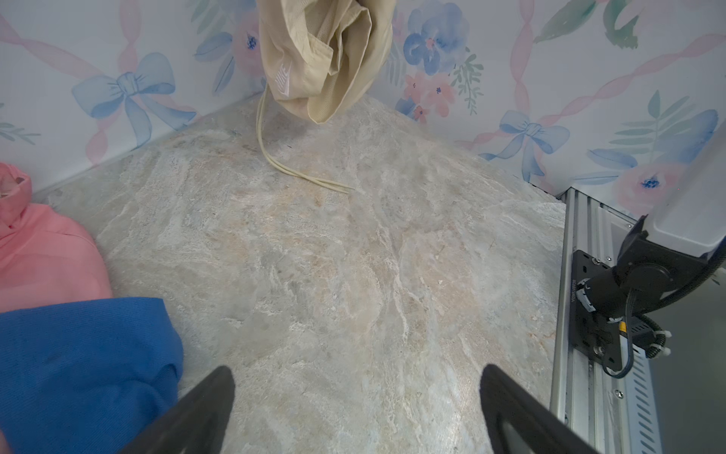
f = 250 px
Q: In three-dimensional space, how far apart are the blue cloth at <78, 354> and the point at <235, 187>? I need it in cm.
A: 26.8 centimeters
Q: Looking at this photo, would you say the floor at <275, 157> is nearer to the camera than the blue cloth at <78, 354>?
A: no
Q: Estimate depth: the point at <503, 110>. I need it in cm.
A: 60.1 centimeters
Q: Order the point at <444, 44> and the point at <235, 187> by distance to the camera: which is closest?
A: the point at <235, 187>
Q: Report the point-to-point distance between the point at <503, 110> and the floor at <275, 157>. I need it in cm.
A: 53.4 centimeters
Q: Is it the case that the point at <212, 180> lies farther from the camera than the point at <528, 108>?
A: no
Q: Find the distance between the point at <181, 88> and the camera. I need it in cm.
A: 46.6 centimeters
